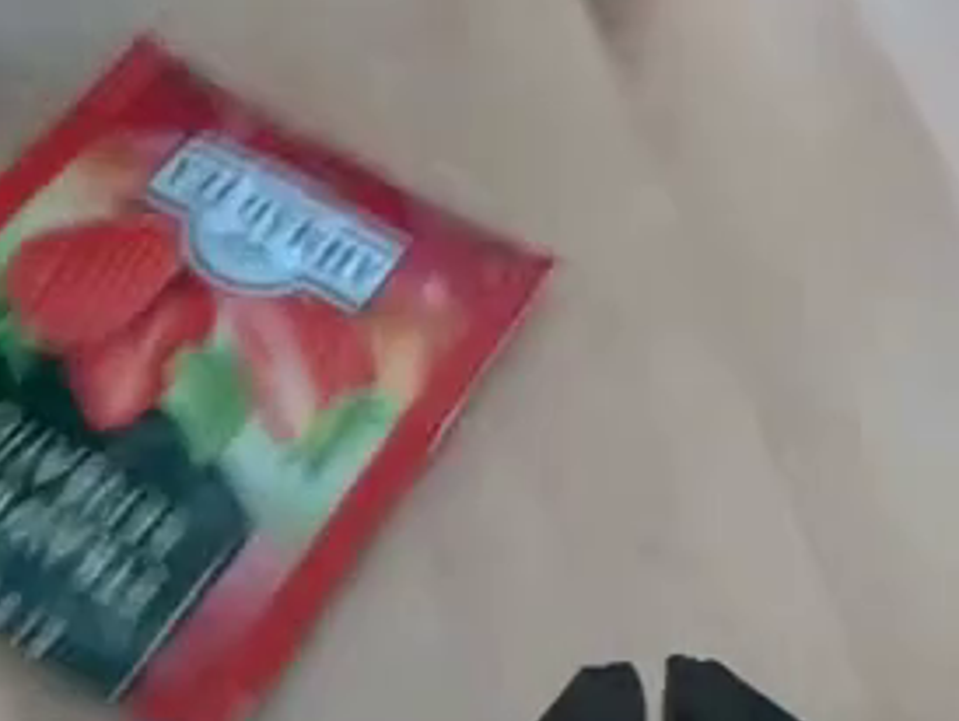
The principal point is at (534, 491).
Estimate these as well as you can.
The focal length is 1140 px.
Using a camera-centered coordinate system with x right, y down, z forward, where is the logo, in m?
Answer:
(-0.034, -0.033, 0.150)
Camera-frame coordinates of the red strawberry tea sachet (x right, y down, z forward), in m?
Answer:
(-0.051, -0.008, 0.135)
